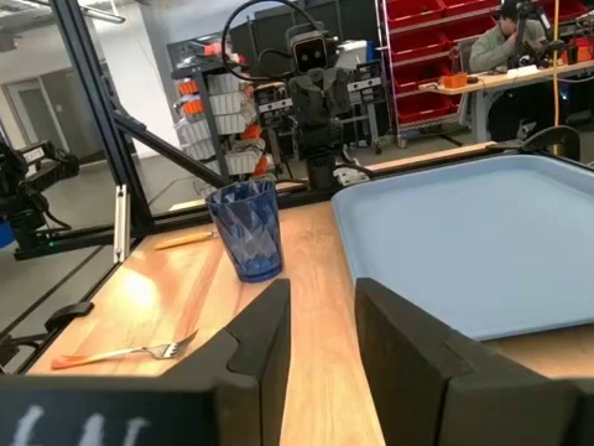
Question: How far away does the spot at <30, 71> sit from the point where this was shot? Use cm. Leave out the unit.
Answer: 401.0

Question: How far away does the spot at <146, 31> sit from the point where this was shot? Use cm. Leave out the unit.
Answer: 444.4

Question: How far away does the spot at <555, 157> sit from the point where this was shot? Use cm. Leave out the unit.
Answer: 66.2

